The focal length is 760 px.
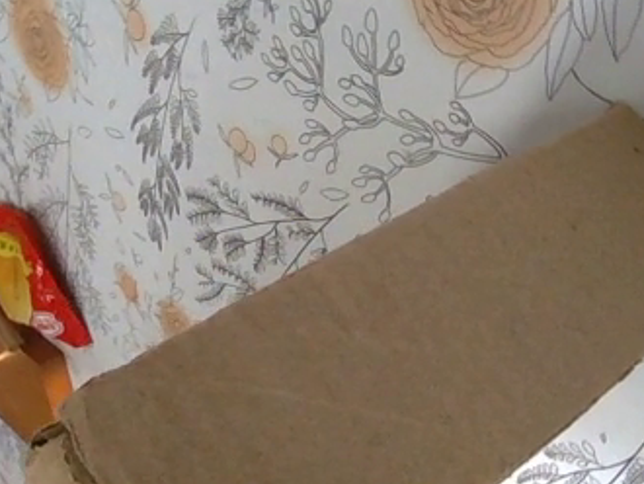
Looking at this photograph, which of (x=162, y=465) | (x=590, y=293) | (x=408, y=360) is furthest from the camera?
(x=590, y=293)

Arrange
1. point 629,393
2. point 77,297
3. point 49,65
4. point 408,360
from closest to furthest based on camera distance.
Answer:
point 408,360
point 629,393
point 49,65
point 77,297

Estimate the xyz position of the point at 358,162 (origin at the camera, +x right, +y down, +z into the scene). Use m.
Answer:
(0.010, -0.023, 0.230)

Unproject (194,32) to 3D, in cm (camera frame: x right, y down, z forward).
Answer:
(-4.3, -7.0, 25.7)

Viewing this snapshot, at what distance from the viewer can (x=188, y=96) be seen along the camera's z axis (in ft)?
0.894

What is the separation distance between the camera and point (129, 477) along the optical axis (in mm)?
85

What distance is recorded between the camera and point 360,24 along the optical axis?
20.9 centimetres

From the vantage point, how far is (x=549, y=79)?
0.179 m

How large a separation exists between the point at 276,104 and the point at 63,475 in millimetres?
170

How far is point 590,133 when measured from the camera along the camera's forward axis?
0.157 metres

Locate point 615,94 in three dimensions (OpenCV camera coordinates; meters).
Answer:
(0.062, -0.031, 0.171)

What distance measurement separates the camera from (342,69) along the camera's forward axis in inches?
8.65

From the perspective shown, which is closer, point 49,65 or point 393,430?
point 393,430

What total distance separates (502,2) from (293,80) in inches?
2.89

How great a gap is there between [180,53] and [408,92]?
97 millimetres

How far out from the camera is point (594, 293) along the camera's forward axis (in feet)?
0.431

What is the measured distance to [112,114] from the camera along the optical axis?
313 millimetres

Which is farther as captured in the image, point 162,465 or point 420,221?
point 420,221

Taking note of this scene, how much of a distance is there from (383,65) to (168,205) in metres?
0.133

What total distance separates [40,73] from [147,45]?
0.091 meters

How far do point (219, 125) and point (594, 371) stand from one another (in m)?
0.177

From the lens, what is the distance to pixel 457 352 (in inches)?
4.44

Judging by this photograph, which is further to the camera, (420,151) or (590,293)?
(420,151)
